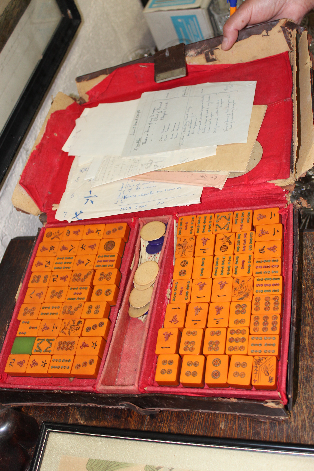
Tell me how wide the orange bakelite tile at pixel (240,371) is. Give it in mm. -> 20 mm
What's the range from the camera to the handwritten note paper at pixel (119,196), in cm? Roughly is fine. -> 62 cm
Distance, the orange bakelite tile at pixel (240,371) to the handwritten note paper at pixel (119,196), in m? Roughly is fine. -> 0.25 m
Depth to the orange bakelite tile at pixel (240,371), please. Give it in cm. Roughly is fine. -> 47 cm
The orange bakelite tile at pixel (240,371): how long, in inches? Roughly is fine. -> 1 in
